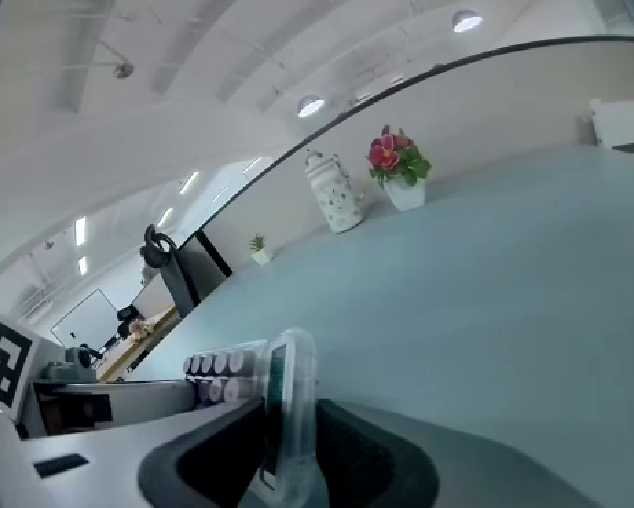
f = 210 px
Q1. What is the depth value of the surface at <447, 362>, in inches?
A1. 4.2in

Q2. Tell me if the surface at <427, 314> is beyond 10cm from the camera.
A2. Yes

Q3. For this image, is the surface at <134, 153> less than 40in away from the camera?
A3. No

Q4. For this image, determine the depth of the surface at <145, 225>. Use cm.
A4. 396.5cm

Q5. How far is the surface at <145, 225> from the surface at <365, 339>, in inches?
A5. 220.7in

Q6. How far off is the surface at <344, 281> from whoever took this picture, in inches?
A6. 10.7in

